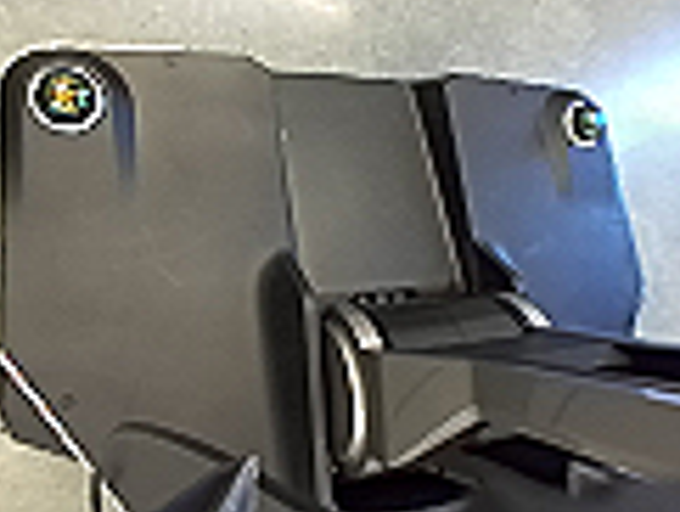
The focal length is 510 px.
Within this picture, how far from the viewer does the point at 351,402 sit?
1.191 ft

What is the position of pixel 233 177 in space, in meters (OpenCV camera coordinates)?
(-0.094, -0.069, 0.444)

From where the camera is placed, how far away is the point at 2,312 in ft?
1.207

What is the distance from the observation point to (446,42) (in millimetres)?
914

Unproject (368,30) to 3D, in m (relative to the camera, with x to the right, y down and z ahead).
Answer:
(0.047, -0.378, 0.856)

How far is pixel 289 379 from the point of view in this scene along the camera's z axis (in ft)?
1.323

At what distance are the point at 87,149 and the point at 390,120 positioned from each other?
31.3 cm

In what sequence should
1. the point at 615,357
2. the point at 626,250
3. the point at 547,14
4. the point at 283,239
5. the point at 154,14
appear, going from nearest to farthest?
1. the point at 615,357
2. the point at 283,239
3. the point at 626,250
4. the point at 154,14
5. the point at 547,14

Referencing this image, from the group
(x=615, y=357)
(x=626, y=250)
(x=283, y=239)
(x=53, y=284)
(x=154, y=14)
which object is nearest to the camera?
(x=615, y=357)

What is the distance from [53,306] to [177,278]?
0.092 m

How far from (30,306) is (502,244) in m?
0.435

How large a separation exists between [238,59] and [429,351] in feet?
1.038

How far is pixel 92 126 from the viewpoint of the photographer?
40.7cm

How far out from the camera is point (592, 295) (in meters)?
0.571

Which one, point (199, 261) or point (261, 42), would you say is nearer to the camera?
point (199, 261)

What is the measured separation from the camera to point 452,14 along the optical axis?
0.919 meters

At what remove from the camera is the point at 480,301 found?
16.79 inches

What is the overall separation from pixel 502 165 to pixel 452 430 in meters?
0.339

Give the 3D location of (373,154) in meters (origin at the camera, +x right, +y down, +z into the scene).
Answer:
(0.036, -0.108, 0.544)

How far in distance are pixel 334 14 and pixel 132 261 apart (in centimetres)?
60.8

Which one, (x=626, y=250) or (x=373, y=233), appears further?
(x=626, y=250)

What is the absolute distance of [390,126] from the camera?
0.564m

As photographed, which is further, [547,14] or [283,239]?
[547,14]
